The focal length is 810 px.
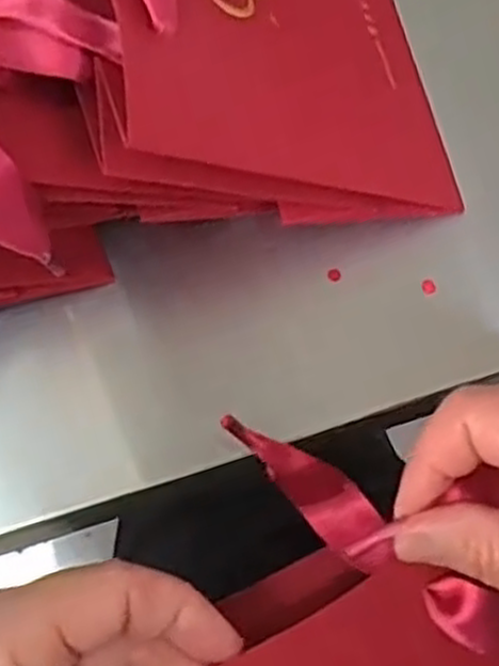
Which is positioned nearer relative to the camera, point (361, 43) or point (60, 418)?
point (361, 43)

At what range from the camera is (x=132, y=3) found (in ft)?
0.733

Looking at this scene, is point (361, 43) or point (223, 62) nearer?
point (223, 62)

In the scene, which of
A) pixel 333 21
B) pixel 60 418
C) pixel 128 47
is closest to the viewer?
pixel 128 47

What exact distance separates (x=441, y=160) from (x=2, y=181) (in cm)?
16.1

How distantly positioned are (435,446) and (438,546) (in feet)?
0.096

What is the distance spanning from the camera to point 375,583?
254 millimetres

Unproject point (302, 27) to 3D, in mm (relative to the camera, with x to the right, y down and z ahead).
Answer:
(18, -105, 277)

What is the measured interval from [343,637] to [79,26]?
7.82 inches

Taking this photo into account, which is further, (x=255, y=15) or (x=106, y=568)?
(x=255, y=15)

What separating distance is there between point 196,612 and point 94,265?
0.385 ft

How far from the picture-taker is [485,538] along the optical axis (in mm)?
236

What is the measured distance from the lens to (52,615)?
0.205 m

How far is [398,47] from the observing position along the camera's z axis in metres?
0.314

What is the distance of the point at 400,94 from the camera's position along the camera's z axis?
0.981 ft

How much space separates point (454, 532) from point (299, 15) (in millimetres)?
177

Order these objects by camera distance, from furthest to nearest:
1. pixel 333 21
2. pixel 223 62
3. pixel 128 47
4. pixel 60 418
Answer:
pixel 60 418 > pixel 333 21 > pixel 223 62 > pixel 128 47

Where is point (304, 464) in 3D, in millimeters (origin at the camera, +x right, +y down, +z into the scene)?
(18, 43, 268)

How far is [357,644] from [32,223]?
0.528 ft

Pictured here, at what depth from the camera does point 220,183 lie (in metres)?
0.239

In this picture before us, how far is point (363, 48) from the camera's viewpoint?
296 mm

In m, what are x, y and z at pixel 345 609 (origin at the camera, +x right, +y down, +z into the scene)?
(0.030, 0.086, 0.253)

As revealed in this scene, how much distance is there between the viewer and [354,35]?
29.6 cm
